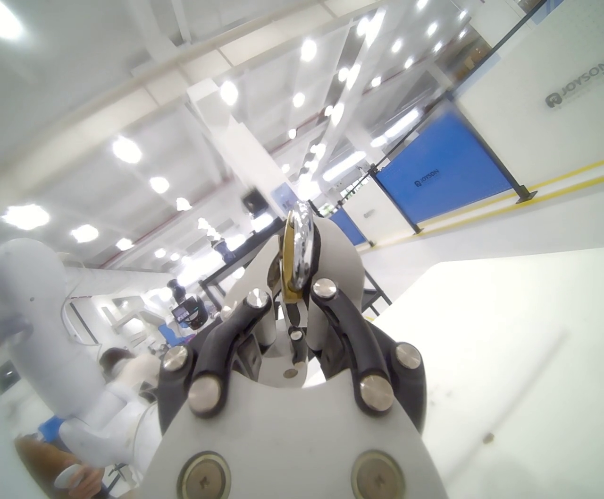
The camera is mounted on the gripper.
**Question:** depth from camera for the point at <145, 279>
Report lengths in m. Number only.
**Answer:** 5.24

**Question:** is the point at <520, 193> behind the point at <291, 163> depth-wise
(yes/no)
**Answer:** no

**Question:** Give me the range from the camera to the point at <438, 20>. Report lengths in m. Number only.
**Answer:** 3.87

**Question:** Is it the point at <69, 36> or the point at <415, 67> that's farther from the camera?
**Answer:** point at <415, 67>

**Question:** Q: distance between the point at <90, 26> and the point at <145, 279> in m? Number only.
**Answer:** 4.88

